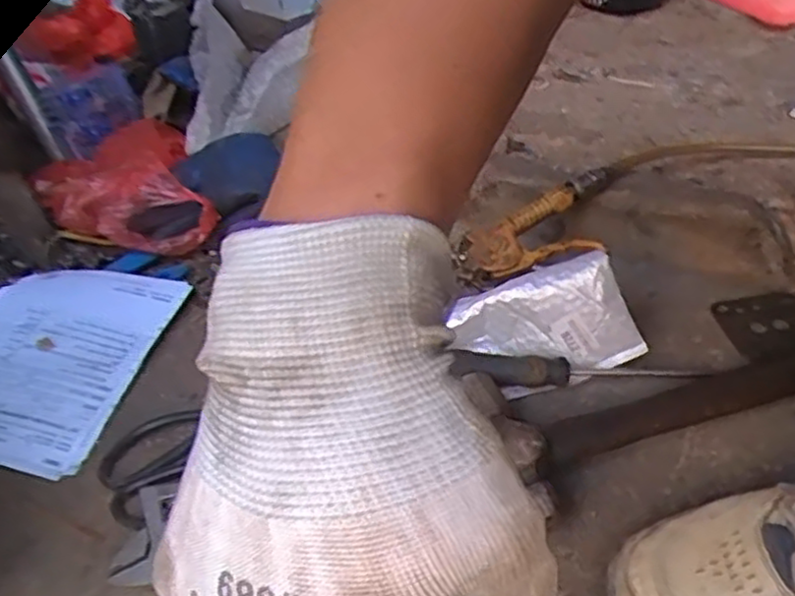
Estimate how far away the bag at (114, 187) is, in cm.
73.0
